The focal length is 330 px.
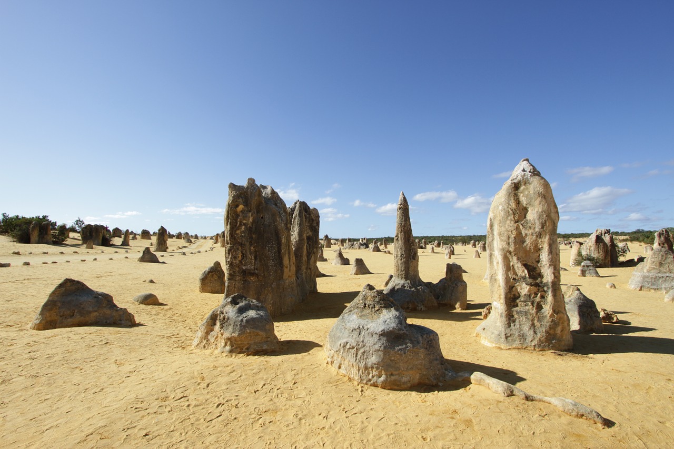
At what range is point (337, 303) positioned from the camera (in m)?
10.5

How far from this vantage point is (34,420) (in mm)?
3436

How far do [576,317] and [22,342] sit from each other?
10.9m

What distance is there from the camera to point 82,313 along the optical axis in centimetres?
688

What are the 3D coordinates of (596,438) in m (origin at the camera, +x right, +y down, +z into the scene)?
(2.61, 2.14, 3.34)

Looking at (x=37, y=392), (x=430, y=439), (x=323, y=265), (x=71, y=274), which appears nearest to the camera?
(x=430, y=439)

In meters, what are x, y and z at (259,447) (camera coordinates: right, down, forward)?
(-0.72, 2.08, 3.11)

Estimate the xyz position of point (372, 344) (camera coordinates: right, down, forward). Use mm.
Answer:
(467, 1578, 4383)

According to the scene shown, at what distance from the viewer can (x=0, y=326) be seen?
6.72 m

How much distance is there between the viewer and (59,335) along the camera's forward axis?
611cm

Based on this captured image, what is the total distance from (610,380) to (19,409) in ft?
24.3

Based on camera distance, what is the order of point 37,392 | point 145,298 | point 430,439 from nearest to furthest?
point 430,439
point 37,392
point 145,298

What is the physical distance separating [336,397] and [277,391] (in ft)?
2.41

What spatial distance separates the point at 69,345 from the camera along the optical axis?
5617 mm

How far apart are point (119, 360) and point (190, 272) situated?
12.5 metres

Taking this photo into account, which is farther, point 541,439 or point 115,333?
point 115,333

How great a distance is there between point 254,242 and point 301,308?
2620mm

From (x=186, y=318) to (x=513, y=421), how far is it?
7555 millimetres

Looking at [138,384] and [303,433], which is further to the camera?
[138,384]

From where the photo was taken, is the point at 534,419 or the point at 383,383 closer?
the point at 534,419

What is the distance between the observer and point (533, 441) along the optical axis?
325cm

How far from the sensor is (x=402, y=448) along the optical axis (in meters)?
3.13

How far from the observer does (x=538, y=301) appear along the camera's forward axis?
6.16 m
